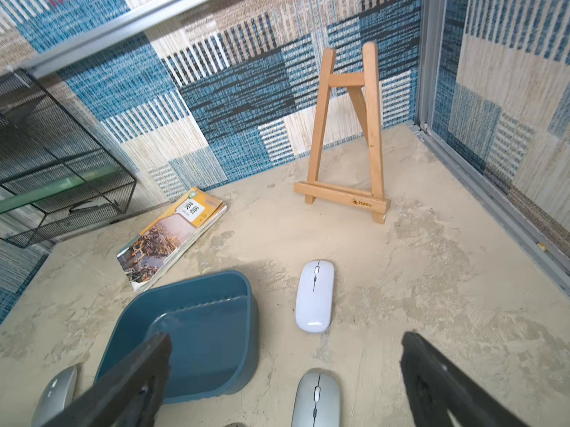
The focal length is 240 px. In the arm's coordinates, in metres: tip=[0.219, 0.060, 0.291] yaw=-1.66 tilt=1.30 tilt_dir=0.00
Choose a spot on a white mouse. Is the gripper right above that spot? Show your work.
White mouse: pixel (312, 309)
Where the gripper would land: below the picture
Gap right in the picture ≈ -0.041 m
Gap up in the picture ≈ 0.141 m
Picture right, in the arm's axes = (cos(yaw), sin(yaw)) = (cos(-1.66), sin(-1.66)) = (-0.089, -0.996)
Picture up, in the arm's axes = (-sin(yaw), cos(yaw)) = (0.996, -0.089)
Move = gap right × picture right + gap up × picture up = -0.041 × (-0.089, -0.996) + 0.141 × (0.996, -0.089) = (0.144, 0.028) m
Target = tip + move = (0.219, 0.060) + (0.144, 0.028) = (0.363, 0.088) m
Length of the move = √(0.144² + 0.028²) = 0.147 m
Lined up (within 0.02 m)? 0.147 ≥ 0.02, so no
